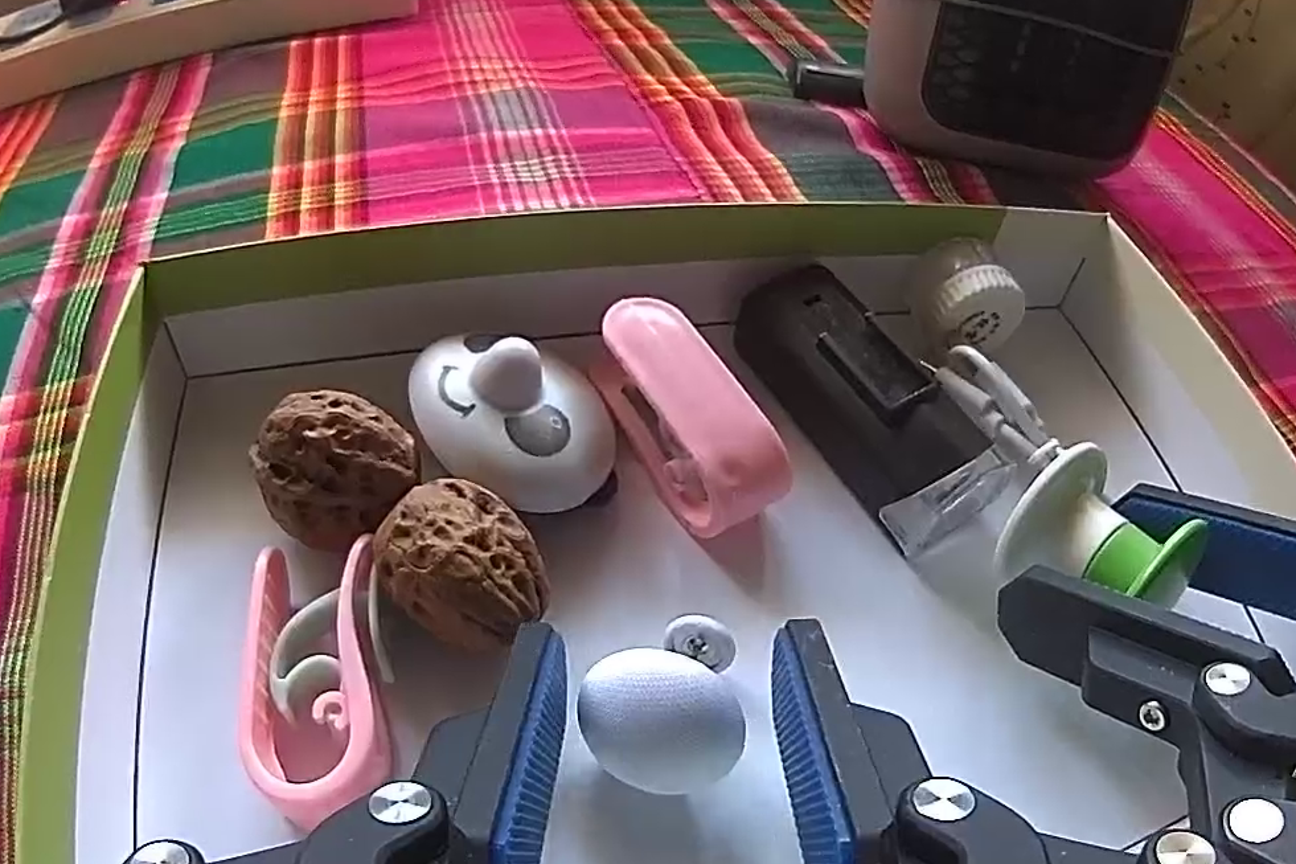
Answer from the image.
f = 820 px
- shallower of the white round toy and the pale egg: The pale egg.
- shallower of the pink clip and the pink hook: The pink hook.
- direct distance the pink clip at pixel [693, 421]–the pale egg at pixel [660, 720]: 0.057 meters.
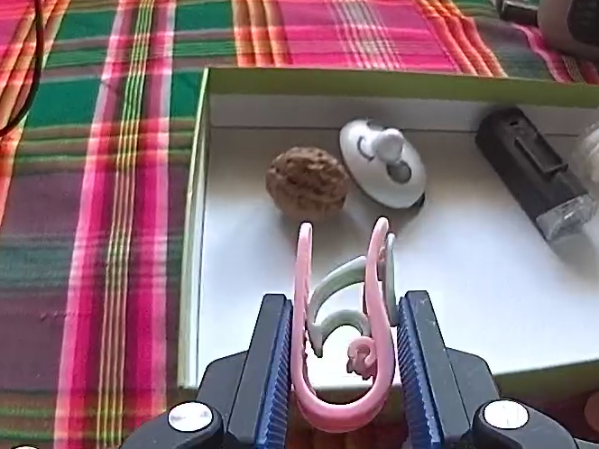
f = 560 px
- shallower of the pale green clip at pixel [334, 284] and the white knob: The pale green clip.
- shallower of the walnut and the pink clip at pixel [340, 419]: The pink clip.
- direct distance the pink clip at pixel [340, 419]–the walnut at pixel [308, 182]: 0.118 meters.
